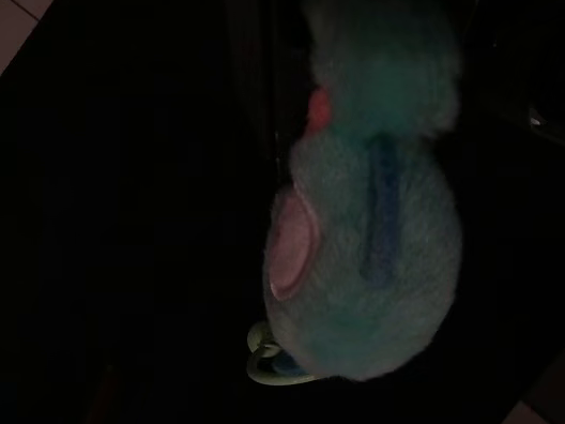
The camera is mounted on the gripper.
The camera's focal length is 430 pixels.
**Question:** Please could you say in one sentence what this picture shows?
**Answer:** The picture shows a fluffy teal plush item with pink and blue details against a nearly black background.

**Question:** What distance separates the spot at (x=363, y=300) from the camera?
**Answer:** 3 inches

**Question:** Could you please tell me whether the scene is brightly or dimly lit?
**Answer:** The scene is dimly lit.

**Question:** Work out how far the spot at (x=391, y=45) is from the camera's viewpoint.
**Answer:** 3 inches

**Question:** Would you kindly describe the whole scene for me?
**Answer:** A fluffy teal object with a pink oval patch, a blue strip and a small reddish part stands out against a very dark background. A pale green loop shows near its lower end. Small patches of lighter surface are visible at the upper left and lower right corners.

**Question:** Can you tell if the fluffy teal plush keychain at (x=371, y=240) is more than 4 inches away from the camera?
**Answer:** no

